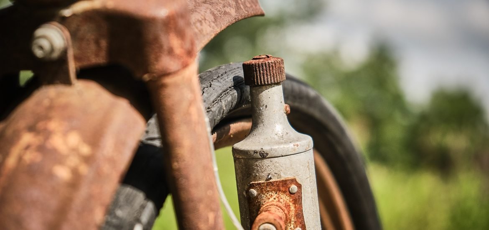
Width-wise, the rusty metal bracket at (x=59, y=63) comes in at 16 millimetres.
A grasp on the hex nut at (x=48, y=42) requires a jaw opening of about 15 millimetres.
Of the pair the hex nut at (x=48, y=42) and the rusty knurled cap at (x=263, y=70), the one farther out is the rusty knurled cap.
